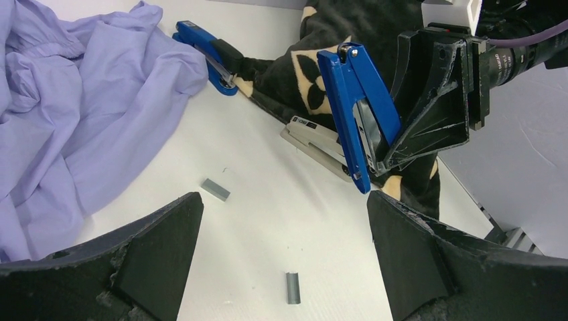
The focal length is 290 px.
**How far apart are the jaw tips and the pale grey long stapler at (314, 138), in metres? Number only.**
0.330

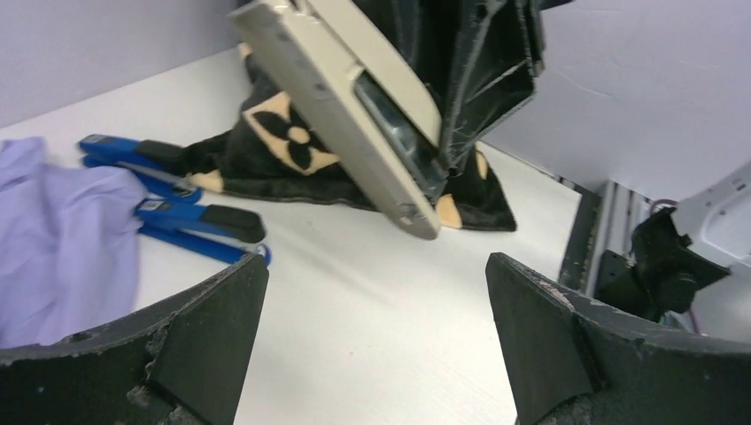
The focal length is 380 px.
**How far apart are the jaw tips and the beige stapler at (324, 53), in metres? Number only.**
0.086

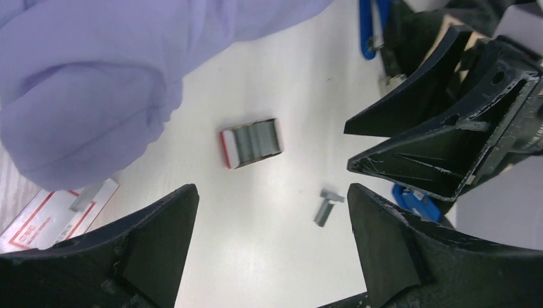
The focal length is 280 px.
**How far apart are the jaw tips and the red-and-white cardboard box at (48, 224), in metres? Number only.**
0.157

